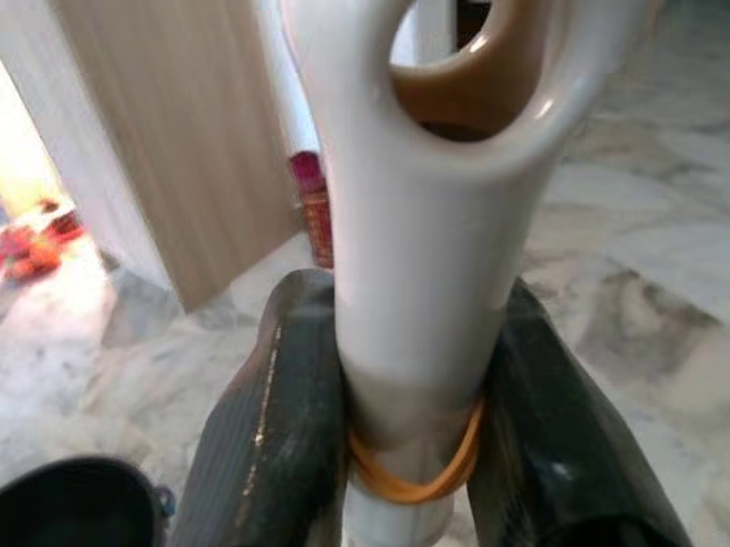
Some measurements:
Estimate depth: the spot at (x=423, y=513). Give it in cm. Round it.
It's 9 centimetres away.
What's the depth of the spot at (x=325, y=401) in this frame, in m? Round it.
About 0.06 metres.
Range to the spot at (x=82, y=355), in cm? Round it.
Approximately 130 centimetres.
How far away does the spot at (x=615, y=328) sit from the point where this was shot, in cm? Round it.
Roughly 114 centimetres.
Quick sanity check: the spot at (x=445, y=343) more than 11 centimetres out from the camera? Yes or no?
No.
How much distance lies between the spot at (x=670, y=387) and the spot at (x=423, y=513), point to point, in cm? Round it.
~110 centimetres
